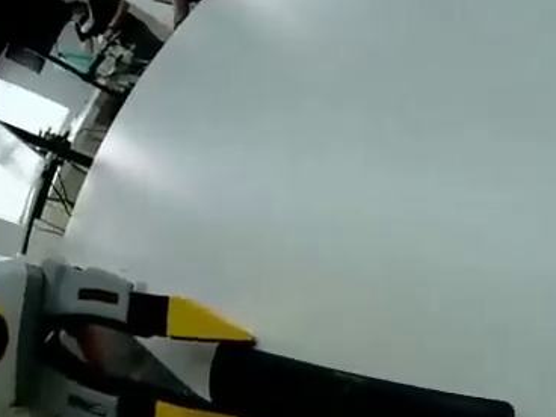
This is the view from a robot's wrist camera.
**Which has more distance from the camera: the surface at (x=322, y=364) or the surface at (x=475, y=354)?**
the surface at (x=322, y=364)

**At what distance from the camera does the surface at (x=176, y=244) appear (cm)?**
26.4 centimetres

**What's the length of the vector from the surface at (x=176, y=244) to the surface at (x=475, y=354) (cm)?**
23.6 centimetres

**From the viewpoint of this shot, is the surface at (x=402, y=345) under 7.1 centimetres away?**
no

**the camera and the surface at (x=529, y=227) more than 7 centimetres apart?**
yes

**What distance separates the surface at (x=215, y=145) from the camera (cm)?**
28.9 centimetres

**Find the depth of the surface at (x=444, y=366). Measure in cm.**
10.2 centimetres

